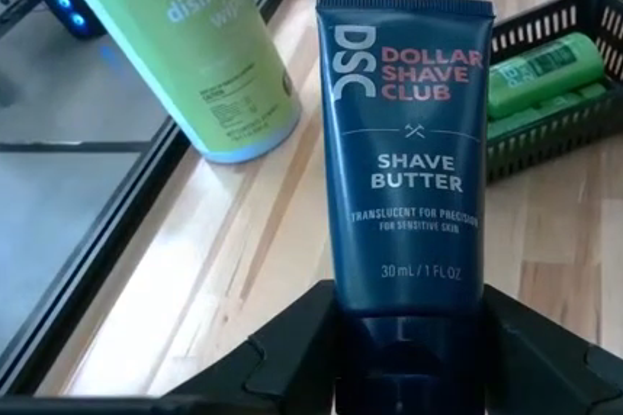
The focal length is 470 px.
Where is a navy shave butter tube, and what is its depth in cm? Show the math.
Pixel: (405, 44)
Endpoints: (328, 207), (482, 207)
Size in pixels = 482 - 328 = 154 px
Actual size ≈ 3.3 cm
Distance from the camera = focal length × actual size / size in pixels = 470 × 3.3 / 154 = 10.1 cm
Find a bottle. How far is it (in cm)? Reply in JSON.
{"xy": [176, 10], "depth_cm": 31.4}
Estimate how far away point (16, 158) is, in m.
2.561
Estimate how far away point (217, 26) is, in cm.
33.3
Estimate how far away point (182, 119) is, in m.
0.395
